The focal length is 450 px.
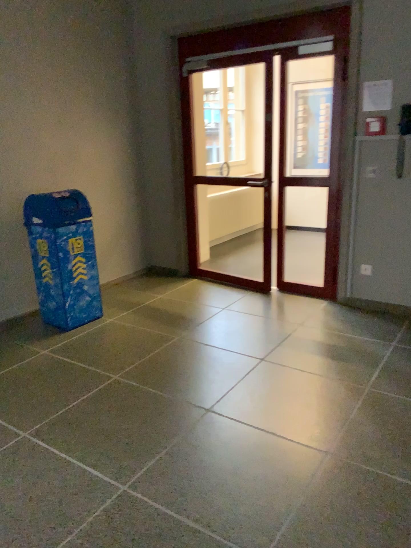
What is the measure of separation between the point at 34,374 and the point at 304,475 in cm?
186

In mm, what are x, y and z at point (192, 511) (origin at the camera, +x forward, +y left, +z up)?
(1851, 49, -997)

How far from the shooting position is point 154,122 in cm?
472

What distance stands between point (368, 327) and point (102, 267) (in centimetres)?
260

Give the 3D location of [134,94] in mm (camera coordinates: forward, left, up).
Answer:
(4660, 718, 1790)

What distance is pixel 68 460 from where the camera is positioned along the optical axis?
7.13 feet

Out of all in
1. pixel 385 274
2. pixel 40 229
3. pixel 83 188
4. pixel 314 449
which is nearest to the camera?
pixel 314 449

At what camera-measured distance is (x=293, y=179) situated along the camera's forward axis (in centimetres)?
411

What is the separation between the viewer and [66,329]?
3674 millimetres

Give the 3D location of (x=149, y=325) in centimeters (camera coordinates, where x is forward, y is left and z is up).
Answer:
(372, 45, -47)

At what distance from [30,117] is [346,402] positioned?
3.22 meters

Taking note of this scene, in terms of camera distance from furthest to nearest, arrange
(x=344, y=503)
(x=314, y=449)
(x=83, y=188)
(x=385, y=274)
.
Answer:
(x=83, y=188) > (x=385, y=274) > (x=314, y=449) > (x=344, y=503)

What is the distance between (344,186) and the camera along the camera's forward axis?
3783 millimetres

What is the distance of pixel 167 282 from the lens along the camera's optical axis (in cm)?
477

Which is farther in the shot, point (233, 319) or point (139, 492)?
point (233, 319)

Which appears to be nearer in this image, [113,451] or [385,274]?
[113,451]

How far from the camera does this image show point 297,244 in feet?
15.4

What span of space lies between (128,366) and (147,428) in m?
0.72

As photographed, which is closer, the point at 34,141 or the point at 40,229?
the point at 40,229

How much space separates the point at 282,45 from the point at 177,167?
154 centimetres

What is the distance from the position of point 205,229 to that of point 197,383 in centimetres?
243

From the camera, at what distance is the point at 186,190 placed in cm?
475

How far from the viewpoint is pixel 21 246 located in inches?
151
